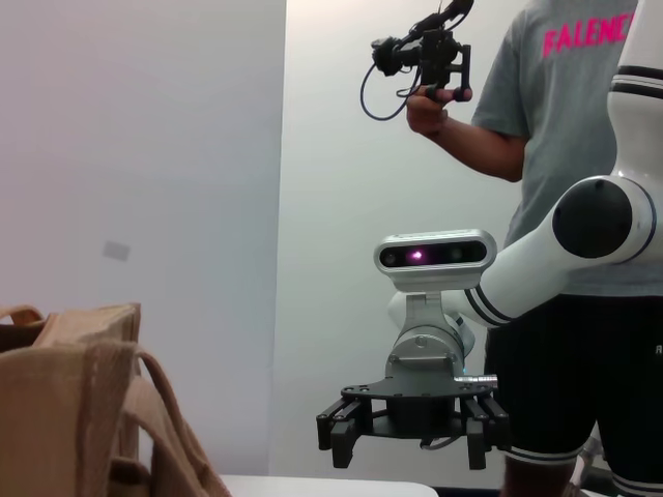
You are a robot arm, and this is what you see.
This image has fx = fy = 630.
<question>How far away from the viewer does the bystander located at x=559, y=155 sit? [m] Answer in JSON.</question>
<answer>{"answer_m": 0.899}</answer>
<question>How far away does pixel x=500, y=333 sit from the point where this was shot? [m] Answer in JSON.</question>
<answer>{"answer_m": 1.021}</answer>
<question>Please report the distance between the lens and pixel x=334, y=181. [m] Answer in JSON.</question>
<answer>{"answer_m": 2.382}</answer>
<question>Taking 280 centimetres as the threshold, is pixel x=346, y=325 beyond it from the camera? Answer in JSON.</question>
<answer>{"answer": false}</answer>
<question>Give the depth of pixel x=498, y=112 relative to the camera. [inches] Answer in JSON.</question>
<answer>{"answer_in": 41.3}</answer>
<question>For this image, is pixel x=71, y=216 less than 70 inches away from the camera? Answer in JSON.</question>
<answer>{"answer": true}</answer>
